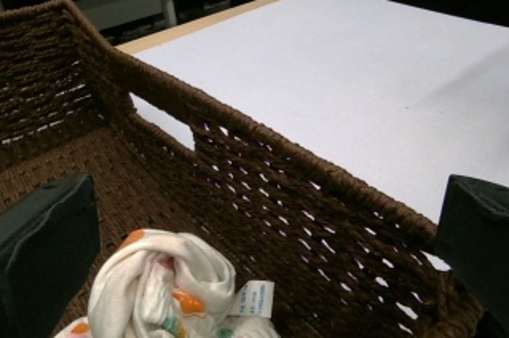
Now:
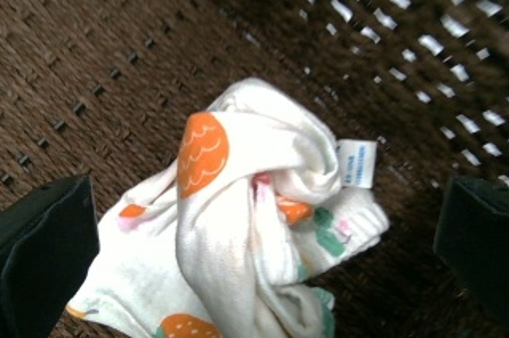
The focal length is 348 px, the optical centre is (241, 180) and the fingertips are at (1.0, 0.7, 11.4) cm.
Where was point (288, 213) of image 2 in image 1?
[181, 299]
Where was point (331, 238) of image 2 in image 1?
out of view
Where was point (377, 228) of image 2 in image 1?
out of view
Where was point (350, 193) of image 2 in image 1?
[251, 318]
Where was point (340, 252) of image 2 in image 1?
out of view
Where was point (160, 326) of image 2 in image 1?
out of view
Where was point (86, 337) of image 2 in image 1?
out of view
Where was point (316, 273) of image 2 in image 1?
out of view
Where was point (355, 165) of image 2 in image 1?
[257, 298]
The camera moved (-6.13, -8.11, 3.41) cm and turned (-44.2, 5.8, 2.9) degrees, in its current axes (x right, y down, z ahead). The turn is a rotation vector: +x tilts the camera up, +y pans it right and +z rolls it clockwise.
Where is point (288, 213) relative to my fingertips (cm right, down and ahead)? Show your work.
Match in image 1: (181, 299)
Lens distortion: small
With the camera's turn undone = (181, 299) rotated by (44.2, -5.8, -2.9) degrees = (138, 19)
Disparity in y = 19 - 213 = -194 px
Pixels from centre = 19 - 180 = -161 px
Depth = (focal length · move down - pixels from centre · move ahead) / disparity = (348 · (-8.11) - (-161) · 3.41) / (-194) = (-2822.28 - (-549.01)) / (-194) = -2273.27 / (-194) = 11.7 cm
Right of the camera = (x - centre x) · depth / focal length = (288 - 241) · 11.7 / 348 = 1.6 cm
Down from the camera = (y - centre y) · depth / focal length = (213 - 180) · 11.7 / 348 = 1.1 cm
Offset = (right, down, depth) - fingertips = (1.6, 1.1, 11.7) - (1.0, 0.7, 11.4) = (0.6, 0.4, 0.3) cm
Between the fingers? yes
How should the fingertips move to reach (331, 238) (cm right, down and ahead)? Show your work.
Match in image 1: out of view, so can't triangulate
Depth by eye ≈ 14.2 cm
Right of the camera = (x - centre x) · depth / focal length = (331 - 241) · 14.2 / 348 = 3.7 cm
Down from the camera = (y - centre y) · depth / focal length = (238 - 180) · 14.2 / 348 = 2.4 cm
Offset = (right, down, depth) - fingertips = (3.7, 2.4, 14.2) - (1.0, 0.7, 11.4) = (2.7, 1.7, 2.8) cm
Between the fingers? no
